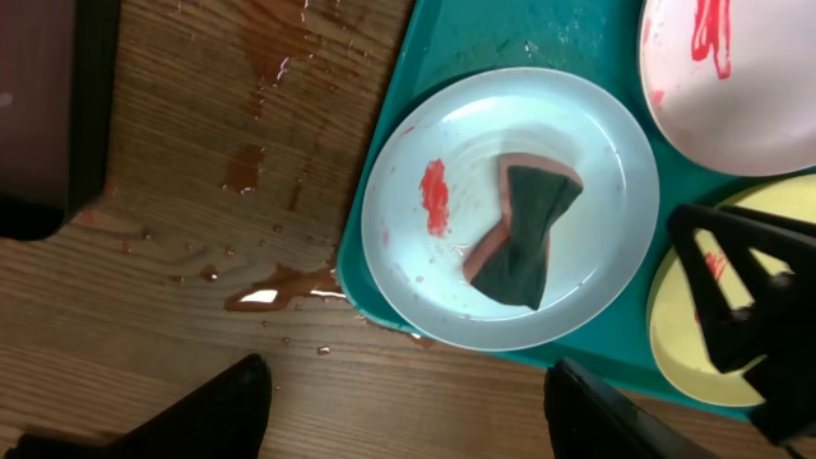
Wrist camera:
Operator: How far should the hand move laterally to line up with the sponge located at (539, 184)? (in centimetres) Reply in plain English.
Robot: The left-right offset of the sponge located at (539, 184) with respect to the end effector is 7.7 cm to the right.
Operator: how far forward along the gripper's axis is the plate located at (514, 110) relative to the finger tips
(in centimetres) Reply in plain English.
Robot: The plate located at (514, 110) lies ahead of the gripper tips, along the gripper axis, by 18.6 cm.
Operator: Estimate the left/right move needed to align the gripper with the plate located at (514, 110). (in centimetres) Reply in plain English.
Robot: Measured left/right from the fingertips, the plate located at (514, 110) sits 6.4 cm to the right.
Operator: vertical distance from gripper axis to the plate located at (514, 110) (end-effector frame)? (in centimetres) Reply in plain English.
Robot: To line the gripper up with the plate located at (514, 110) in its own frame, it must move 2.8 cm up.
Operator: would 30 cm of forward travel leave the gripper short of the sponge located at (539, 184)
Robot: Nope
